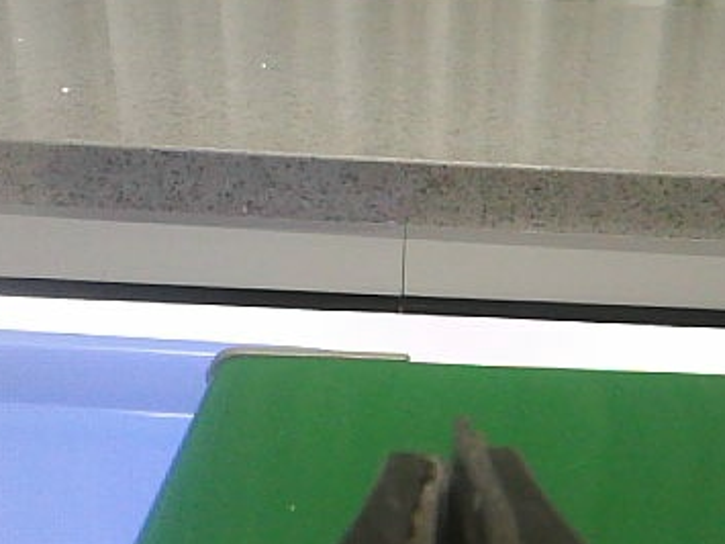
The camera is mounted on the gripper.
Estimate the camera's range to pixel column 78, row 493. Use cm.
approximately 42.7cm

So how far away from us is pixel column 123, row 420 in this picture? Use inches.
approximately 18.8in

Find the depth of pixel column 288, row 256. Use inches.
approximately 23.3in

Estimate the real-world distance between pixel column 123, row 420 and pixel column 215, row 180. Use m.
approximately 0.154m

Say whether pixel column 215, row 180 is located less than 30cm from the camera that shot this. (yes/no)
no

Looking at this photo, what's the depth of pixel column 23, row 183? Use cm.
approximately 58.4cm

